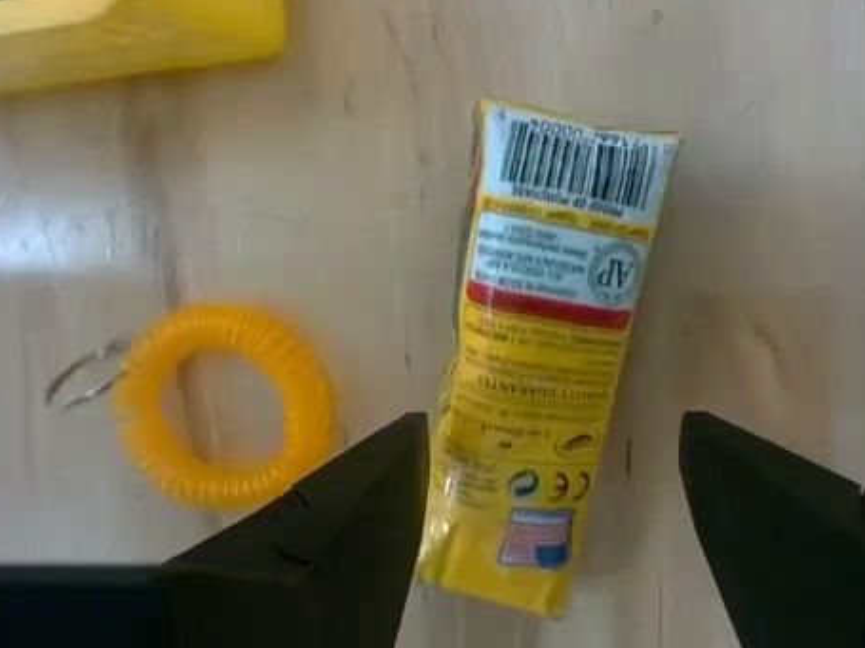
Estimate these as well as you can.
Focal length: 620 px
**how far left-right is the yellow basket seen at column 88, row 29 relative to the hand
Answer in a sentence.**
The off-center distance of the yellow basket seen at column 88, row 29 from the gripper centerline is 8.5cm to the left.

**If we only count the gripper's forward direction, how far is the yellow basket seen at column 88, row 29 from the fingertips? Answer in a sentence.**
Only counting the approach direction, the yellow basket seen at column 88, row 29 is forward of the fingertip plane by 2.5cm.

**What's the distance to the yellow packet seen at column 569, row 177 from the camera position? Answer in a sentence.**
The distance from the camera to the yellow packet seen at column 569, row 177 comes out to 9.8cm.

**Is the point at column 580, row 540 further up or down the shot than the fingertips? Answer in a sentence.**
In the shot, the point at column 580, row 540 appears further down.

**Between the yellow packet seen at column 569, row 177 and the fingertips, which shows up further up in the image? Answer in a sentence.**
The yellow packet seen at column 569, row 177 is further up in the image.

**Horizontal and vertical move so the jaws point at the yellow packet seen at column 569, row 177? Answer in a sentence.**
The lateral and vertical move bringing the gripper in line with the yellow packet seen at column 569, row 177 is 0.1cm to the right and 4.4cm up.

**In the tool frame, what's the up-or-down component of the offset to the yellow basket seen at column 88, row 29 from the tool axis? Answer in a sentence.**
In the tool frame, the up-or-down offset from the tool line to the yellow basket seen at column 88, row 29 is 6.8cm up.

